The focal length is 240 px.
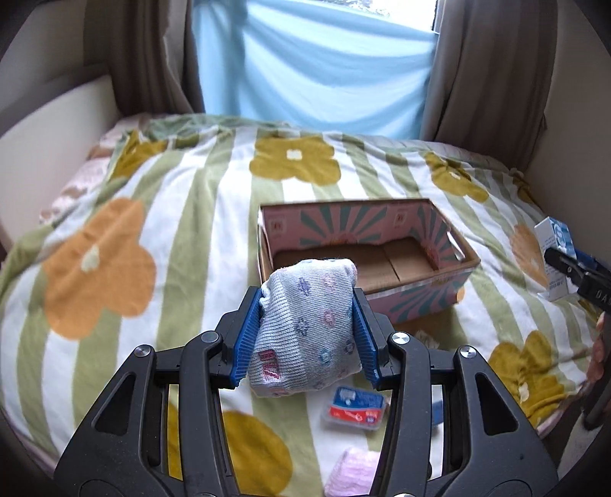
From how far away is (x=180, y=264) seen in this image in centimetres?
33.7

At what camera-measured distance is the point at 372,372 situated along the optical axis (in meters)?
0.067

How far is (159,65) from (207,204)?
70.1 cm

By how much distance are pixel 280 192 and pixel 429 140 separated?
86.3cm

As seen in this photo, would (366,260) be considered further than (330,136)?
No

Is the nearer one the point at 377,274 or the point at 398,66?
the point at 377,274

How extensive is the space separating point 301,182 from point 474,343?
49.6 centimetres

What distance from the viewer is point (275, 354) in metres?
0.092

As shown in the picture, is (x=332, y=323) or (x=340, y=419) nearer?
(x=332, y=323)

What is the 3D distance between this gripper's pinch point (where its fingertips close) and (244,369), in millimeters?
62

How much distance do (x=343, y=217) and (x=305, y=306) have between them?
0.297 metres

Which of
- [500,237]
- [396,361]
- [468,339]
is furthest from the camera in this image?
[500,237]

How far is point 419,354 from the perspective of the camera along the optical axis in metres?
0.065

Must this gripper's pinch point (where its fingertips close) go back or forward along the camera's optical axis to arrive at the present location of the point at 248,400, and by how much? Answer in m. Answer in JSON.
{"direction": "forward", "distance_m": 0.104}

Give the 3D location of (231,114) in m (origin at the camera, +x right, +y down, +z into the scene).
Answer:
(-0.340, -0.548, 0.947)

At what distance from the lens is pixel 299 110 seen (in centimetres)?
97.4

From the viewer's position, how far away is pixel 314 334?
9.7cm

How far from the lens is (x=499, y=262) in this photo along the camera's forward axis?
1.368 ft

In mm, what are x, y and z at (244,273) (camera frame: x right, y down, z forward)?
(-96, 63, 356)

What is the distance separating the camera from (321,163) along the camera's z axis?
61.6cm

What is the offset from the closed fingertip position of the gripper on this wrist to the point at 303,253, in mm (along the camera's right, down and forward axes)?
(-4, 0, 275)

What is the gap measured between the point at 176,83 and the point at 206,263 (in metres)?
0.728

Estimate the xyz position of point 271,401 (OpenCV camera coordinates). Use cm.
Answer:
(-4.3, 21.1, 23.9)

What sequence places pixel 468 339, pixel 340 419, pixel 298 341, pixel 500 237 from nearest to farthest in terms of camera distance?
pixel 298 341, pixel 340 419, pixel 468 339, pixel 500 237

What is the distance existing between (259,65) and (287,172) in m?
0.631

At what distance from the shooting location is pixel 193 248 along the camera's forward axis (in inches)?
14.13

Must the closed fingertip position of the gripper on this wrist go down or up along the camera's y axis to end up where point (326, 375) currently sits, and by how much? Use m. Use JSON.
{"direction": "down", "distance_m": 0.031}
